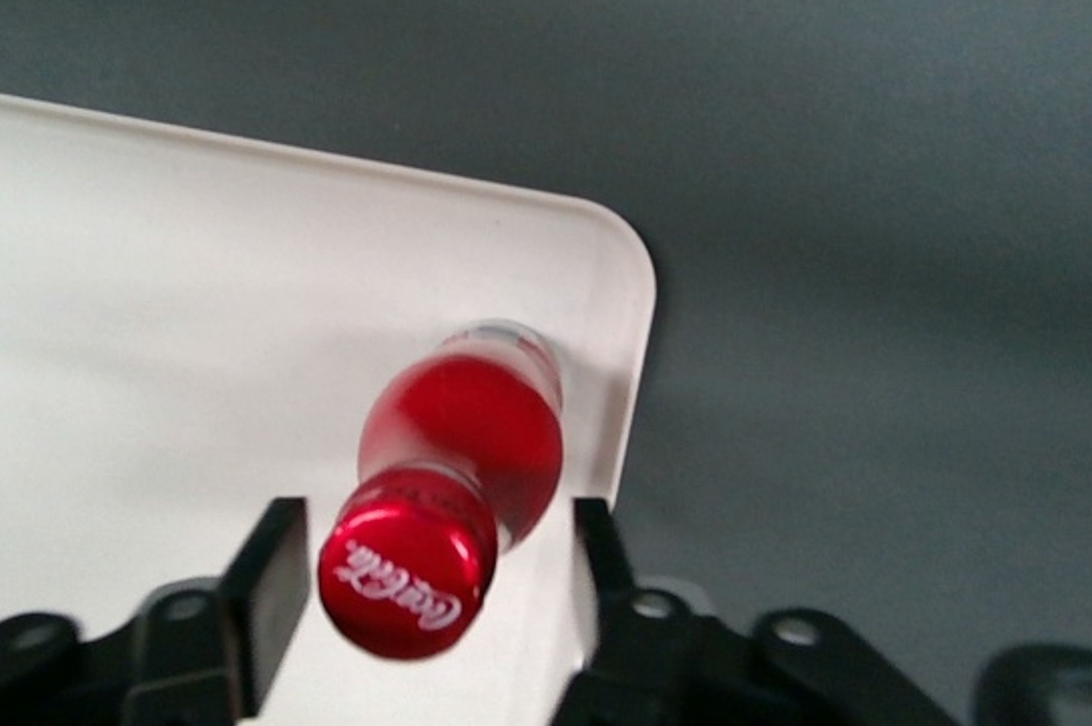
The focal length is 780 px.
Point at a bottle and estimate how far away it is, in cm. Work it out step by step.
Position in the image: (460, 438)
Opposite edges: (360, 446), (530, 531)
Size in the image = sqrt((530 - 360)^2 + (531 - 446)^2) = 190 px
Physical size ≈ 5.0 cm
Distance from the camera = focal length * physical size / size in the image = 780 * 5.0 / 190 = 20.5 cm
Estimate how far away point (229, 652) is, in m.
0.104
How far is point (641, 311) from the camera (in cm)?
29.7
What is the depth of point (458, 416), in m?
0.197
